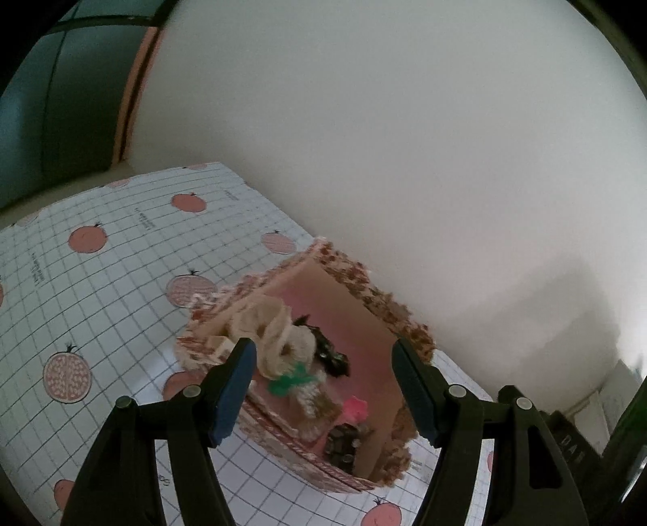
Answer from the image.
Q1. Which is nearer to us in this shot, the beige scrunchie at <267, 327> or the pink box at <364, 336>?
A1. The beige scrunchie

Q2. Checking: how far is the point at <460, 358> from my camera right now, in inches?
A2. 22.6 in

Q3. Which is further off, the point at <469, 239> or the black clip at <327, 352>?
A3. The point at <469, 239>

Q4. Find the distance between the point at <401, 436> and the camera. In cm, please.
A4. 20.6 cm

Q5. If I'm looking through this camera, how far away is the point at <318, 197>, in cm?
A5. 57.8 cm

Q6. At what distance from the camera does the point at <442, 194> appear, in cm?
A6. 45.3 cm

